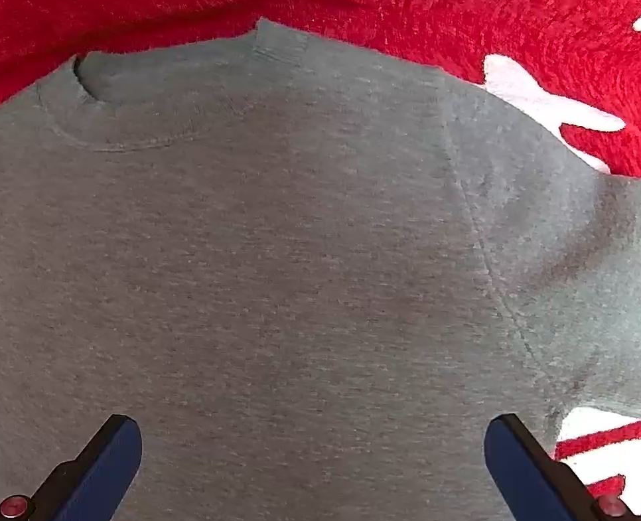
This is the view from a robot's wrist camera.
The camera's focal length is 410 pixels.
The z-distance from the camera to the collar at x=135, y=115 is 21.1cm.
The z-distance from the camera to pixel x=339, y=332 is 17.5cm.
From pixel x=328, y=469 to pixel x=398, y=470 it is 3.0cm.
Measured from the camera, pixel x=15, y=440 is 16.1cm away.
In camera coordinates, pixel x=306, y=475 has a depth of 15.8cm.
Behind pixel x=328, y=469, at a greater camera distance, sits pixel x=539, y=227, by 2.6cm.
